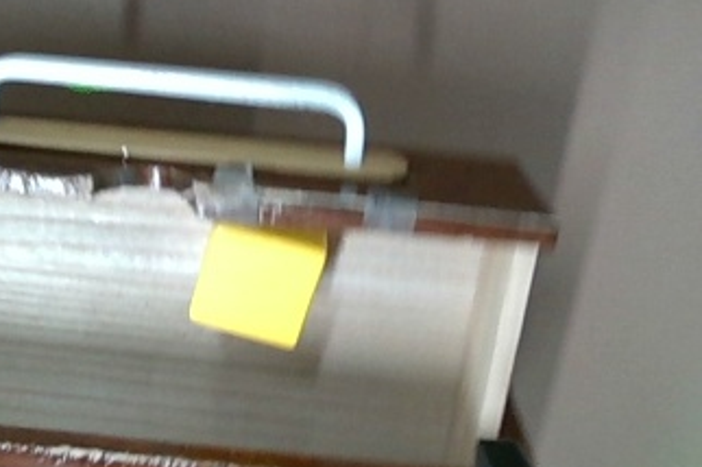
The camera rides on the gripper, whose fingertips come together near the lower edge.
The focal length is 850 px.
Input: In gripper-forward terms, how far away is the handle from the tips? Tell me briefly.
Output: Close to 7.6 inches.
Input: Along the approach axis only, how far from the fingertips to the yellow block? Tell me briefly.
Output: 7.4 inches from the fingertips.
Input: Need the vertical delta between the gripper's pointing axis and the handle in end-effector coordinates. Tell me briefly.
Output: Nudge it 2.7 inches up.
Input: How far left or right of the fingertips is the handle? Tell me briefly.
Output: Close to 1.9 inches to the left.
